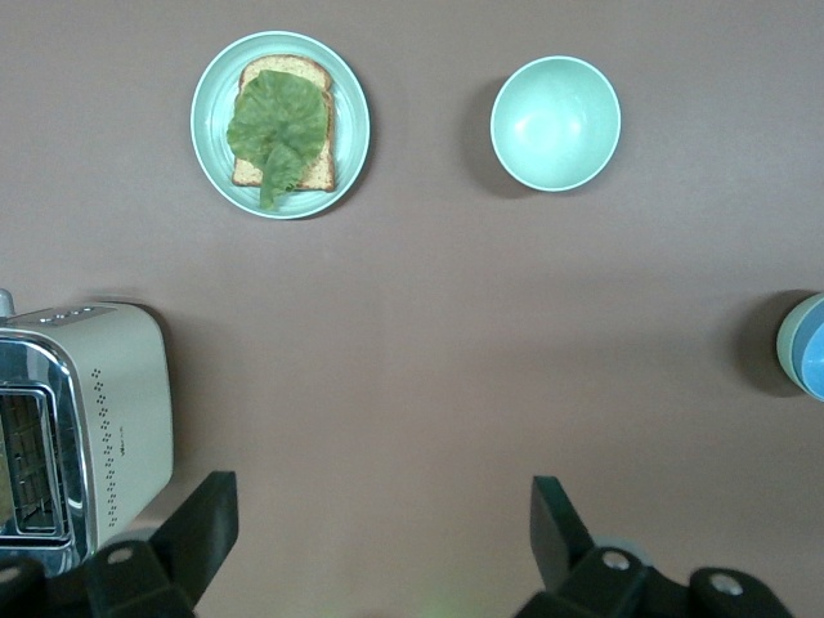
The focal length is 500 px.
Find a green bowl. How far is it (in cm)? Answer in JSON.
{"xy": [556, 112], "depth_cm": 55.2}
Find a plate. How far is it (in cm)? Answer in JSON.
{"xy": [213, 106], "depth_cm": 55.6}
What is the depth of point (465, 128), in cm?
57.1
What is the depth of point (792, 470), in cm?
64.2
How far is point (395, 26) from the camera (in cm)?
55.2
